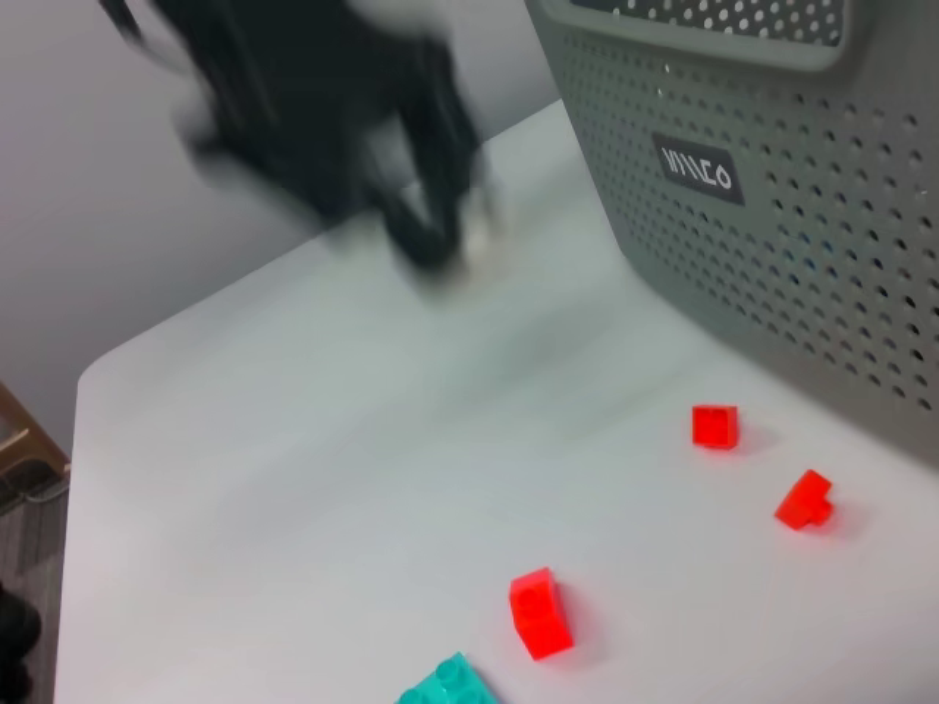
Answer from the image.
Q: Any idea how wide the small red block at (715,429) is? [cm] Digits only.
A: 1.8
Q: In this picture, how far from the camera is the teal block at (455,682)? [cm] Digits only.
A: 31.0
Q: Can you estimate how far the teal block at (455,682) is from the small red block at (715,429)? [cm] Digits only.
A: 14.4
